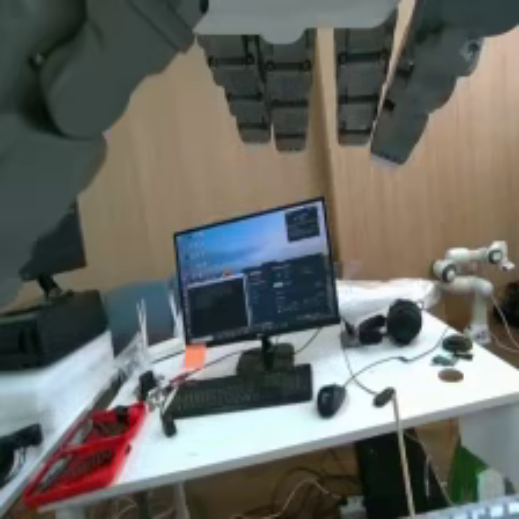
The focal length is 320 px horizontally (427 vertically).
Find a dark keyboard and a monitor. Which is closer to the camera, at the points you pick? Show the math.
Dark keyboard: pixel (295, 385), depth ~ 91.8 cm
Monitor: pixel (269, 272), depth ~ 108.6 cm
Comparison: 91.8 < 108.6
Answer: dark keyboard
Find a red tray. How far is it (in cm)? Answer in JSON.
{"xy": [93, 452], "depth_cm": 82.9}
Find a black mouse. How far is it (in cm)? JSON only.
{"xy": [330, 399], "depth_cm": 79.6}
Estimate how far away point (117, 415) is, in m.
0.949
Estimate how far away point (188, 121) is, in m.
2.815
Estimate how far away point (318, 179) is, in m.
2.822
